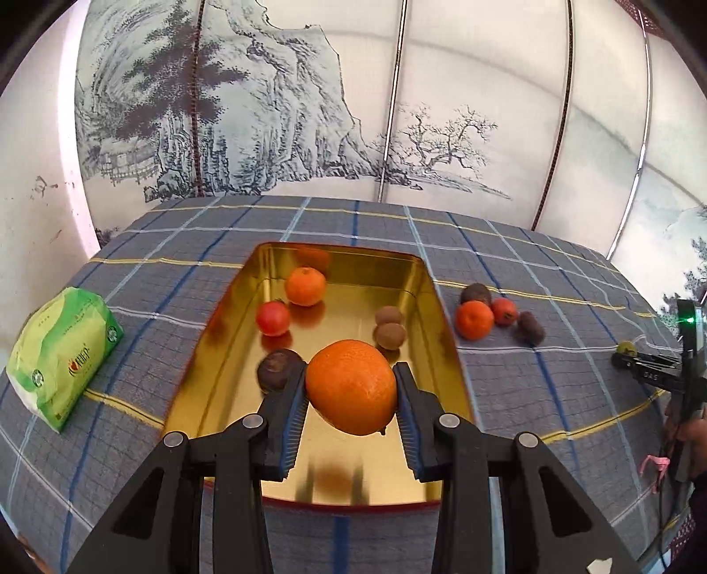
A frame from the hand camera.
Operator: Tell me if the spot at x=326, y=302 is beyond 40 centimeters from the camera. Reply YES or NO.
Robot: NO
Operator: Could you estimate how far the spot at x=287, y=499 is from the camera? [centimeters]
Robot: 13.1
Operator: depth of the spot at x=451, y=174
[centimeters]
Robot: 63.0
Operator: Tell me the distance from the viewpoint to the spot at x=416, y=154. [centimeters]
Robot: 60.8
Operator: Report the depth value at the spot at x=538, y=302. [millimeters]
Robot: 328
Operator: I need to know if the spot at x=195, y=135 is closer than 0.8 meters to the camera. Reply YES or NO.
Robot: YES
